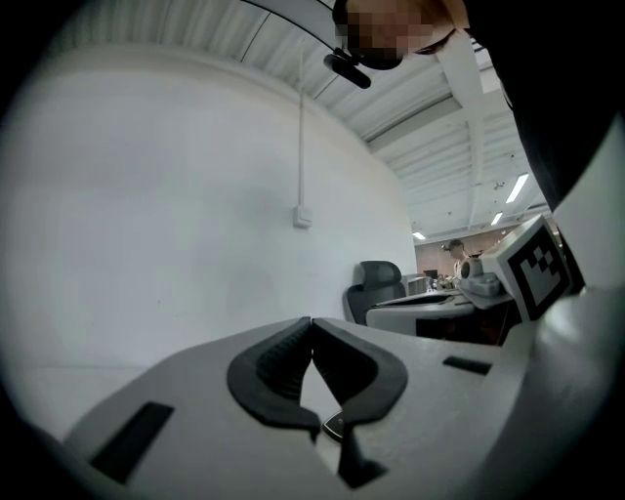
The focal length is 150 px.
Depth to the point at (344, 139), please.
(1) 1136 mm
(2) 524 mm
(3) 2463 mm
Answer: (1)
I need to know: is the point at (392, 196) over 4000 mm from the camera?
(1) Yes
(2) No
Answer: (2)
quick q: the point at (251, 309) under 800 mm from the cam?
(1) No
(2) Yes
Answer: (2)
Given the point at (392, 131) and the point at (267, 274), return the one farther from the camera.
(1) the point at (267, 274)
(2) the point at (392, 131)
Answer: (2)
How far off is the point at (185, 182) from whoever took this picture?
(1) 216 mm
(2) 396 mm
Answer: (2)
